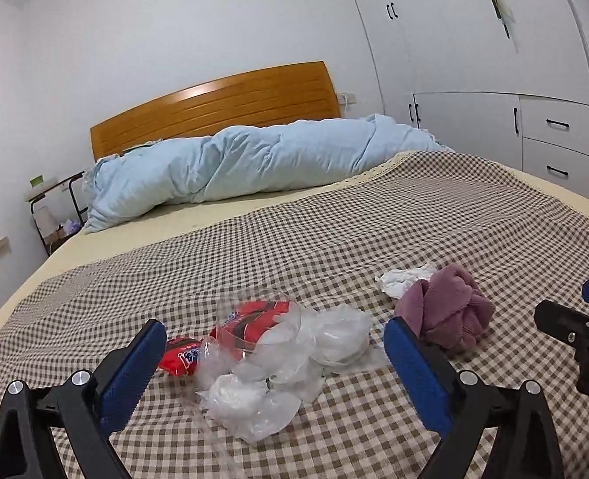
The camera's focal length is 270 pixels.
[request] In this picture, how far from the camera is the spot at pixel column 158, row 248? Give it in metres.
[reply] Estimated at 0.604 m.
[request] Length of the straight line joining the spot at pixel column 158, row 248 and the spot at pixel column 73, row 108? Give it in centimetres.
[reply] They're about 173.7 cm apart.
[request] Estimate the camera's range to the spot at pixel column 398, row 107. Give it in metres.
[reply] 1.732 m or so.
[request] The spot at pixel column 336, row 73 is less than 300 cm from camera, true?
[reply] yes
